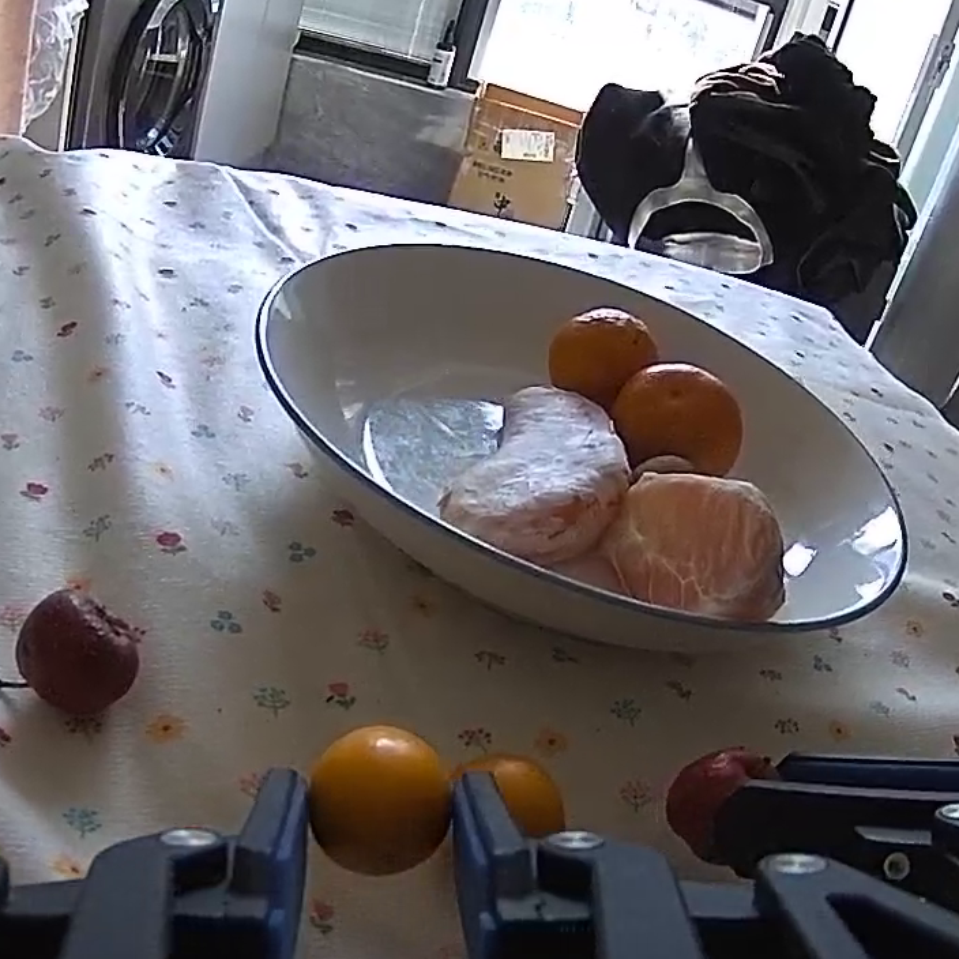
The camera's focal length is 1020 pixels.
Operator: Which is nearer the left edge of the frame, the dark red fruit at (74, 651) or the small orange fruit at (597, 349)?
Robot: The dark red fruit.
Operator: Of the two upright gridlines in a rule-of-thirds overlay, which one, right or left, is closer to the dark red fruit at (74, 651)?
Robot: Left.
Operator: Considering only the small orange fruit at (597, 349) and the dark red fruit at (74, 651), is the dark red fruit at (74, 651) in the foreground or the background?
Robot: The foreground.
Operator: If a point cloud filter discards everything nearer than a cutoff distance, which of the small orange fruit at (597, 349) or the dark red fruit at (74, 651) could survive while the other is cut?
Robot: The small orange fruit.
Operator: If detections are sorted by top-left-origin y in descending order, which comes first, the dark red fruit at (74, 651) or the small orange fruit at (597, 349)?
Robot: The dark red fruit.
